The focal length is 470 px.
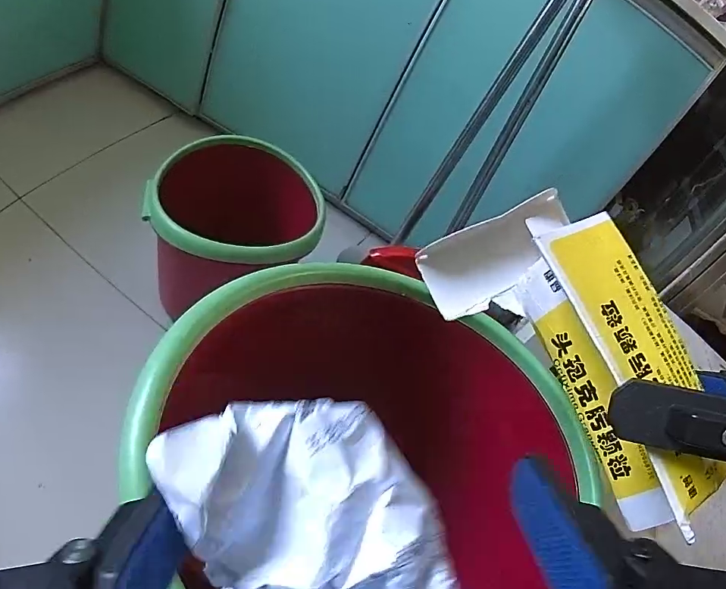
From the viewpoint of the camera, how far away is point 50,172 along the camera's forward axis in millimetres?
814

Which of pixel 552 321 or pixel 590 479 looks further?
pixel 590 479

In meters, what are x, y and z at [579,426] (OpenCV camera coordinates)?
(0.129, 0.077, 0.248)

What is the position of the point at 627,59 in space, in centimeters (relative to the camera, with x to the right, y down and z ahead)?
(41.0, -37.5, 57.6)

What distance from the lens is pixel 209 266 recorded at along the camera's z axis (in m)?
0.56

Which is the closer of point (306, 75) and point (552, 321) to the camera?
point (552, 321)

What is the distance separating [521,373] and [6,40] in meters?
1.25

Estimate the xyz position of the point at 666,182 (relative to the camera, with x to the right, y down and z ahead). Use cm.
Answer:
(55.5, -21.4, 70.7)

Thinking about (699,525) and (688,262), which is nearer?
(699,525)

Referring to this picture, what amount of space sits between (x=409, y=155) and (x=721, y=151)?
0.57 meters

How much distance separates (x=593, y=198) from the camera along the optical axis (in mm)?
740

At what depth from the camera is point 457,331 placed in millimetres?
292

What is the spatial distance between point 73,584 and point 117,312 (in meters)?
0.74

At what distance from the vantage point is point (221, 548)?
0.284ft

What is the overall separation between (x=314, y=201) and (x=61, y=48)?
947 millimetres

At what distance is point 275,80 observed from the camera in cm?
89.6

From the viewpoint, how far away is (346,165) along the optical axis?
0.95 meters

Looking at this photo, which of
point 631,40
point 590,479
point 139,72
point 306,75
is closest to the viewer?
point 590,479

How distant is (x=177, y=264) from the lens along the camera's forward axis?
589 mm

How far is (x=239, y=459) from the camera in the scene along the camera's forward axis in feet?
0.30

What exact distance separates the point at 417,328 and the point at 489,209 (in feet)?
2.02

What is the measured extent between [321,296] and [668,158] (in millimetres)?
762

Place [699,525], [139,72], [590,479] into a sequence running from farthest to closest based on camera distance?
[139,72], [699,525], [590,479]
